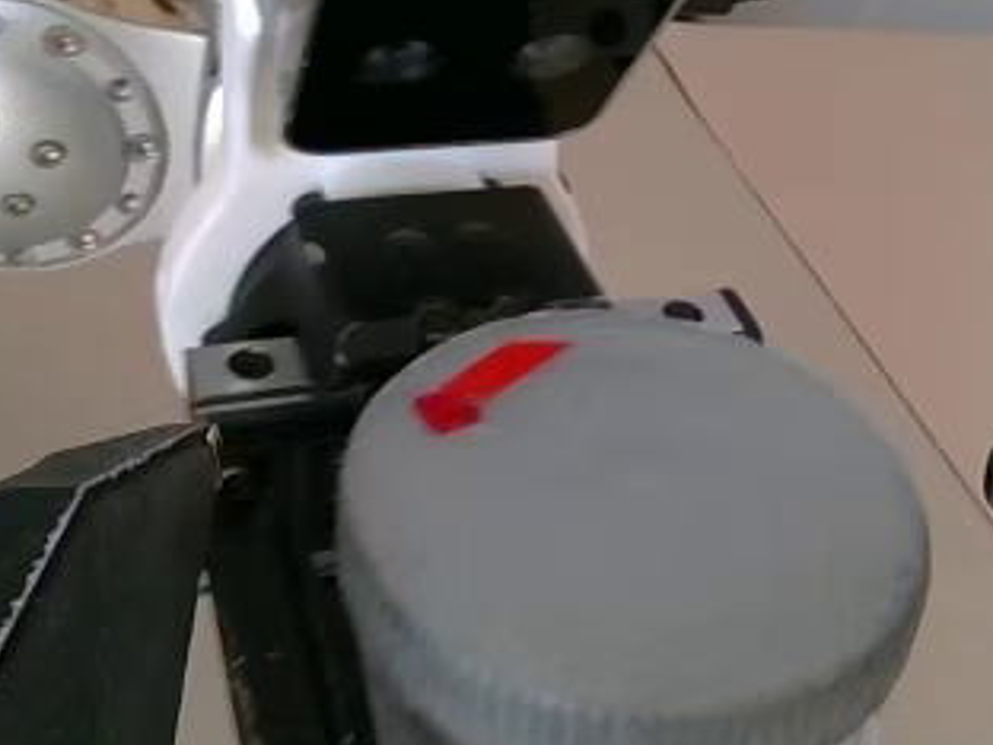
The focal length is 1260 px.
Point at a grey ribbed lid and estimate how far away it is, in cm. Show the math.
Position in the image: (644, 577)
Endpoints: (338, 549), (927, 549)
Size in pixels = 927 - 338 = 589 px
Real size ≈ 4.4 cm
Distance from the camera = focal length · real size / size in pixels = 1260 · 4.4 / 589 = 9.4 cm
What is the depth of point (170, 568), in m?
0.091
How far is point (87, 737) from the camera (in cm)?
7.3
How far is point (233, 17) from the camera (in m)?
0.145
